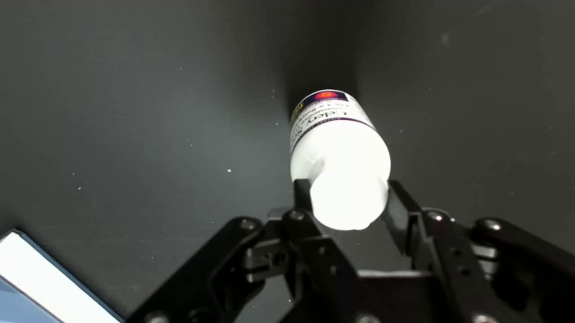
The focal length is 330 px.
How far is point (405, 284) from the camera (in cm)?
9.3
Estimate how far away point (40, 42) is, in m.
0.23
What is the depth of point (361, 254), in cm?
31.8
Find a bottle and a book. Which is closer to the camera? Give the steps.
Bottle: pixel (340, 153), depth ≈ 15.8 cm
Book: pixel (45, 292), depth ≈ 26.6 cm
Compare the depths: 15.8 < 26.6
Closer to the camera: bottle
